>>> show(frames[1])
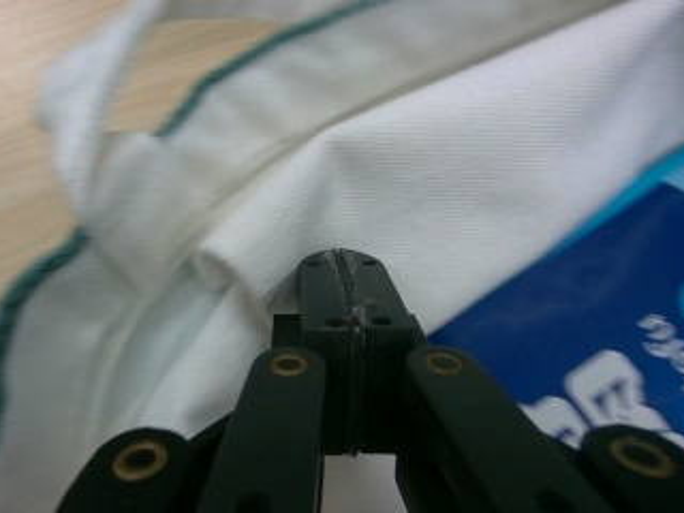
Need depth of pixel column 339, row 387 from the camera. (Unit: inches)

3.1 inches.

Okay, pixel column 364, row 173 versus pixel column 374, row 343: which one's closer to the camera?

Pixel column 374, row 343.

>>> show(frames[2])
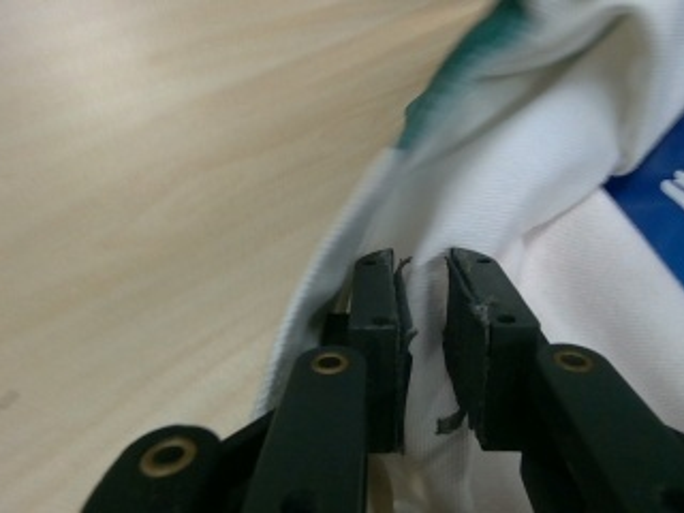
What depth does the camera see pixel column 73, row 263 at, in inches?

7.5 inches.

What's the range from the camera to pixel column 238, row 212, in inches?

7.8 inches.

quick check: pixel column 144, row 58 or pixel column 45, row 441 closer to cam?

Pixel column 45, row 441.

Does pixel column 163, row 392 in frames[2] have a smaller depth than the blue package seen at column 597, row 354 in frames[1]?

No.

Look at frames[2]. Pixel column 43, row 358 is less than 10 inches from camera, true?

Yes.

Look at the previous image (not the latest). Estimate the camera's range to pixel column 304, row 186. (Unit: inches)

4.3 inches.

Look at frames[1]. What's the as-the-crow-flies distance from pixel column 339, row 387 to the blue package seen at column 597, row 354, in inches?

2.7 inches.

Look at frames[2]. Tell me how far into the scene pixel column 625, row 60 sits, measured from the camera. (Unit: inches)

4.3 inches.

